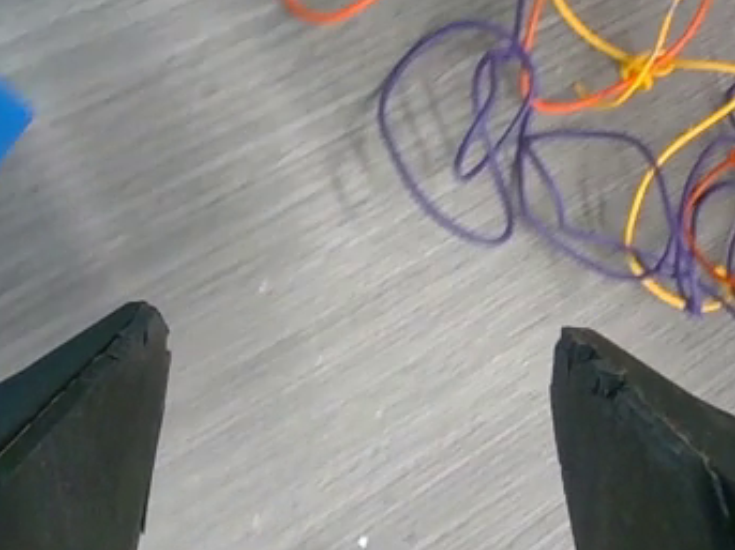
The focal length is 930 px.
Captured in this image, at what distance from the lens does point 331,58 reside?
238 mm

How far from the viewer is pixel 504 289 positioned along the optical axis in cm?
26.9

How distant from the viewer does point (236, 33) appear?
227 millimetres

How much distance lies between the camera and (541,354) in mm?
277

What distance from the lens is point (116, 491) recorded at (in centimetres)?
11.8

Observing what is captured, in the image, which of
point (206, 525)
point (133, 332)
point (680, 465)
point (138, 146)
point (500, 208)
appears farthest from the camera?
point (500, 208)

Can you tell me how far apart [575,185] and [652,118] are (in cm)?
3.4

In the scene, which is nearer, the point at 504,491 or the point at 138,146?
the point at 138,146

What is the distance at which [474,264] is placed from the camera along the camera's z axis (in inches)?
10.38

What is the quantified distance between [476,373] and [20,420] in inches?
7.27

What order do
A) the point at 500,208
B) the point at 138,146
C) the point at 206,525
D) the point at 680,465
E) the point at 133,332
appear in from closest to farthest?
the point at 680,465 < the point at 133,332 < the point at 138,146 < the point at 206,525 < the point at 500,208

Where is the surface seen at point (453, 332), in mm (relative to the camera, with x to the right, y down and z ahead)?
(24, 16, 264)

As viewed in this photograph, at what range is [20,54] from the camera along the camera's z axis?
0.684 ft

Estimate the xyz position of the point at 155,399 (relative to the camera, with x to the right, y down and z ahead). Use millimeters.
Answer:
(-32, 18, 139)

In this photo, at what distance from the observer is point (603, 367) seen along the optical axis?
0.383 ft

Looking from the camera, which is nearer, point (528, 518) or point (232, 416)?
point (232, 416)

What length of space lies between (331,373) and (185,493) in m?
0.048

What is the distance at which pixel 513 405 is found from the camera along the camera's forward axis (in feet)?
0.903

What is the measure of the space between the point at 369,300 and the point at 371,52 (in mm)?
66

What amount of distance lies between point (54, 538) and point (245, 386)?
145mm

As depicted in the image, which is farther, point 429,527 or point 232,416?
point 429,527

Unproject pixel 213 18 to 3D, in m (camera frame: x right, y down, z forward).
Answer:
(-0.038, -0.063, 0.225)

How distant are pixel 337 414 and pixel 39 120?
0.352 feet
